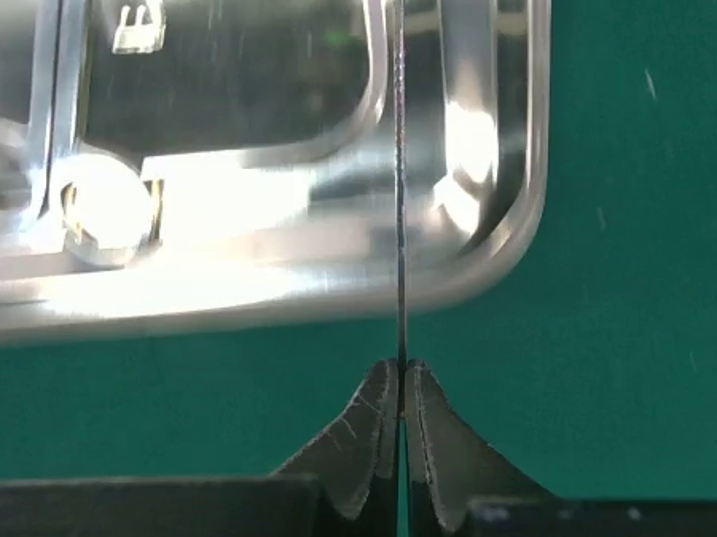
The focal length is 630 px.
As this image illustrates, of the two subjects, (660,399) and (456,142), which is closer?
(456,142)

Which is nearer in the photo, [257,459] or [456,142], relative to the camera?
[456,142]

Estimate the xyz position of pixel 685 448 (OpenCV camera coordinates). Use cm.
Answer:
(10.9, 6.0, 19.7)

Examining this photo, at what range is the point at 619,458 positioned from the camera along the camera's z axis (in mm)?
199

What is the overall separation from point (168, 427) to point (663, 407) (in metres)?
0.16

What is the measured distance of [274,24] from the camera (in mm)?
153

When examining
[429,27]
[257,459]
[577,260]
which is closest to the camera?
[429,27]

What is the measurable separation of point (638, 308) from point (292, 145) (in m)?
0.11

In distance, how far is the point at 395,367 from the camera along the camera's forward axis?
0.456 ft

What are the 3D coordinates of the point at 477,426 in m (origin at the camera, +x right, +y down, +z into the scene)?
(0.038, 0.051, 0.198)

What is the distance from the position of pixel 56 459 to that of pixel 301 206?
4.93 inches

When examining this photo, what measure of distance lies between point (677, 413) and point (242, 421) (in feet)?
0.46

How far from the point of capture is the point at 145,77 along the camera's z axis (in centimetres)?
16.0

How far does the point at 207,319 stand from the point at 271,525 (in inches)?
6.28

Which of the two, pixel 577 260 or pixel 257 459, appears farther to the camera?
pixel 257 459

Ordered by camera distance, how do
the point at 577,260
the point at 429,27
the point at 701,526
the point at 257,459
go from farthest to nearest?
the point at 257,459, the point at 577,260, the point at 429,27, the point at 701,526

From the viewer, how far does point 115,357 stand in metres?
0.20

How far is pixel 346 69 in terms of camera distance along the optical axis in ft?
0.51

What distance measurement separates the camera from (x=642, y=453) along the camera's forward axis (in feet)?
0.65

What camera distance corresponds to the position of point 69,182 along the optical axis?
0.563ft

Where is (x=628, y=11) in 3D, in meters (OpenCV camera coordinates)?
(0.064, -0.061, 0.147)

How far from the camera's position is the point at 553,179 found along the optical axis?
6.44 inches

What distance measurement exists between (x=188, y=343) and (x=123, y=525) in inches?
6.44
